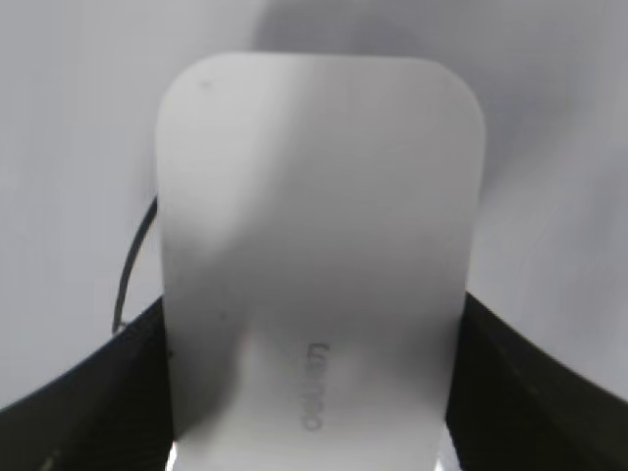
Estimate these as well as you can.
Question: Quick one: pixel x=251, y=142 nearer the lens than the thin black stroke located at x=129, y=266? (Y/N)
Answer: Y

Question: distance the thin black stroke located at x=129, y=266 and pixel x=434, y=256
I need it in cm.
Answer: About 12.2 cm

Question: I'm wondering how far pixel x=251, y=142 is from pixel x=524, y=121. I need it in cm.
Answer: About 10.5 cm

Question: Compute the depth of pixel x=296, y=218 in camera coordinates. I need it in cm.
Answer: About 9.4 cm

